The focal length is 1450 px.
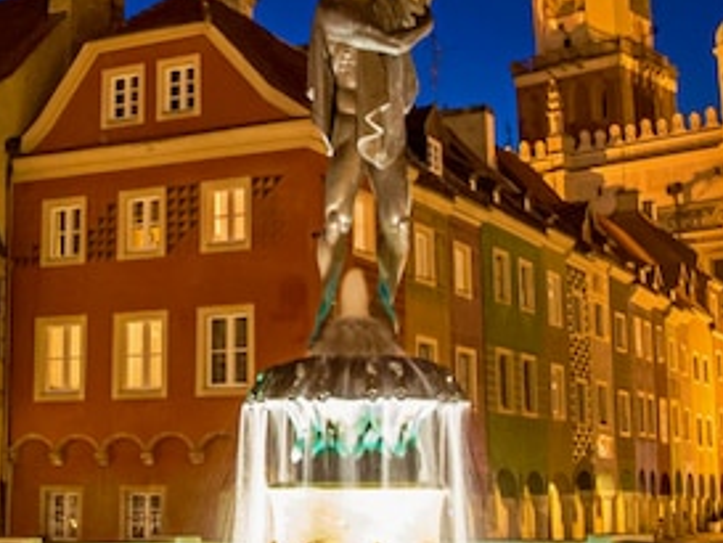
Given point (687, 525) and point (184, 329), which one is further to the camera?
point (687, 525)

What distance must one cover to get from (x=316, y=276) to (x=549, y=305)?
15.3 meters

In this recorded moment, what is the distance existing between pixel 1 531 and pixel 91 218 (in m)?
6.78

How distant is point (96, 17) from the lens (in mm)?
34791

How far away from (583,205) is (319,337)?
39.1 meters

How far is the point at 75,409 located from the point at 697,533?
33.9 metres

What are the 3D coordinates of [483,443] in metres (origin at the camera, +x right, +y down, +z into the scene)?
(2.87, 4.09, 35.54)

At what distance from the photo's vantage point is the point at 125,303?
2986 centimetres

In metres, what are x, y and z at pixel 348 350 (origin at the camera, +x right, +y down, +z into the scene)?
(-0.11, 0.64, 11.94)

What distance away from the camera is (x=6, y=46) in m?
33.5

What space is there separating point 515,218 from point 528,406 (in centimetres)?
502

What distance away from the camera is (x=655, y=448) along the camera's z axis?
53.9 meters

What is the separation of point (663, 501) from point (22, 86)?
104 ft

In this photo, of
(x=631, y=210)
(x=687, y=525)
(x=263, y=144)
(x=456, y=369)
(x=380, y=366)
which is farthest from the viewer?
(x=631, y=210)

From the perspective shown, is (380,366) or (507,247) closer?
(380,366)

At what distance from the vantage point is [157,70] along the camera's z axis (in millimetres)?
30462

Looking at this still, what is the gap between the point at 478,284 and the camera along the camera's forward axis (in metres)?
36.6

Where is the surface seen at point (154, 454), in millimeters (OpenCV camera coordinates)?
(-4141, 3665, 29148)

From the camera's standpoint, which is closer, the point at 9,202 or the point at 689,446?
the point at 9,202

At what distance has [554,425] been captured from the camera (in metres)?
41.4

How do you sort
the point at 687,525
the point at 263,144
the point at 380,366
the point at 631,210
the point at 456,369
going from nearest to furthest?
1. the point at 380,366
2. the point at 263,144
3. the point at 456,369
4. the point at 687,525
5. the point at 631,210

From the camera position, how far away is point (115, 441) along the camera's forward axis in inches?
1162

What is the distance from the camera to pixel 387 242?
1279 cm
